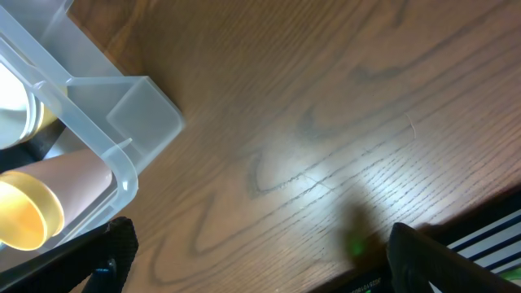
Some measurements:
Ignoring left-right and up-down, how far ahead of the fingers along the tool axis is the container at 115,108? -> 0.217 m
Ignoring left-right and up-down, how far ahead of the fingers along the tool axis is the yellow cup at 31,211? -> 0.109 m
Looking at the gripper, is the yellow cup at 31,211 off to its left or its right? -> left
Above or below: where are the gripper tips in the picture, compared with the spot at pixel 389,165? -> below
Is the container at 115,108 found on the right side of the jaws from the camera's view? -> no
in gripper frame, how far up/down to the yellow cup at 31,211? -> down by 0.075 m
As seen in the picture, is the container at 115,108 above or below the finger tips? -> above
